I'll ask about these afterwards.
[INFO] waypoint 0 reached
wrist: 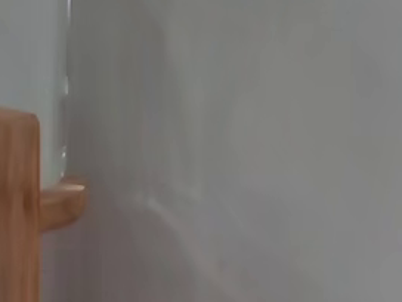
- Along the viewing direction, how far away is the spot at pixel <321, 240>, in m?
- Depth: 0.444m.
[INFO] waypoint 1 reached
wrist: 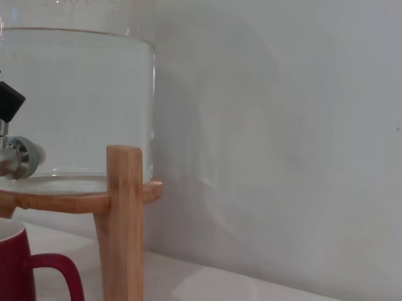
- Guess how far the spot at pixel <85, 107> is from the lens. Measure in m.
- 0.355m, roughly.
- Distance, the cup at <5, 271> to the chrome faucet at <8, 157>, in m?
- Best guess: 0.088m.
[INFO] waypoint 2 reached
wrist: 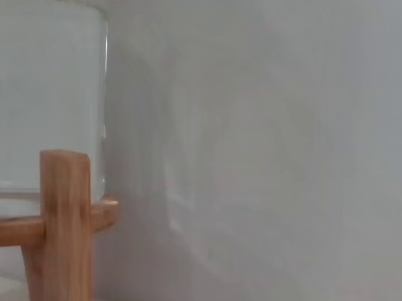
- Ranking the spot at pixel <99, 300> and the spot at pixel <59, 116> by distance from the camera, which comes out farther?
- The spot at pixel <99, 300> is the more distant one.
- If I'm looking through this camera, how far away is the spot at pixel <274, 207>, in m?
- It's about 0.448m away.
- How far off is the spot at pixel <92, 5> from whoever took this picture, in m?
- 0.380m, roughly.
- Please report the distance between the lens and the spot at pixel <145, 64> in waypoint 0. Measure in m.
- I'd say 0.485m.
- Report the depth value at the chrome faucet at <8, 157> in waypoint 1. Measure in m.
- Somewhere near 0.329m.
